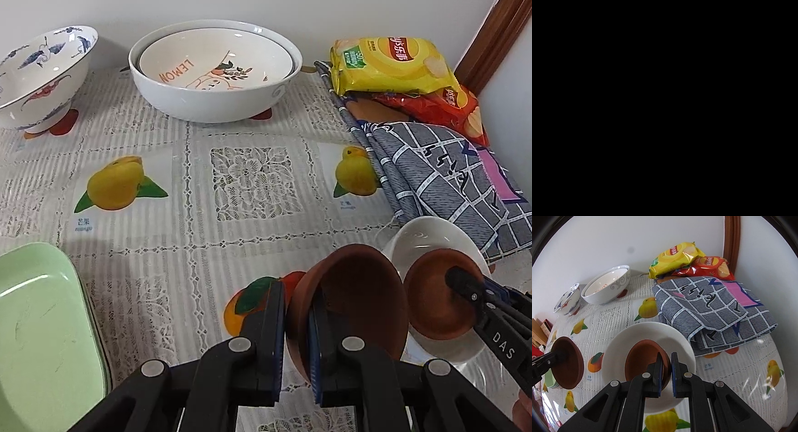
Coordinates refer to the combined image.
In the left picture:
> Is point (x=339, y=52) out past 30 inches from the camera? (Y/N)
N
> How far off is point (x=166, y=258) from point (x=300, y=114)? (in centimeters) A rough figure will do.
Roughly 23 centimeters
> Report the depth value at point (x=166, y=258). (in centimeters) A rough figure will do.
Roughly 21 centimeters
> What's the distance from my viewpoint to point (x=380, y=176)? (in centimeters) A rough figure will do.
Roughly 29 centimeters
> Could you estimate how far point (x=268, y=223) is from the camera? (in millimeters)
Roughly 242 millimeters
